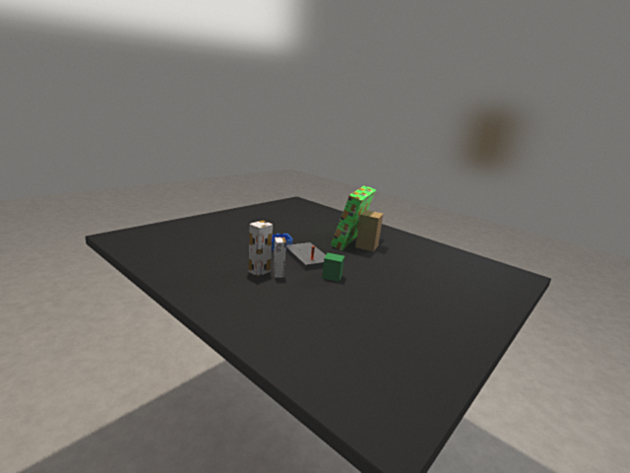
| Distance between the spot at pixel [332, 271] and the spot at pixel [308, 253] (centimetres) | 14.2 |
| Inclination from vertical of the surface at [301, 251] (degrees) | 89 |
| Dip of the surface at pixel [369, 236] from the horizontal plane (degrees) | 90 |
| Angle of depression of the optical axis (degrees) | 21 |
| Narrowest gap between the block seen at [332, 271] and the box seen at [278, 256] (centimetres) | 10.4 |
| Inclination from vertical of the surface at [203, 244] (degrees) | 90 |
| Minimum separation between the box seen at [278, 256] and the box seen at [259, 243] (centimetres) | 0.8 |
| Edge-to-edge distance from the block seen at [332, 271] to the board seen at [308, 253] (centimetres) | 2.8 |
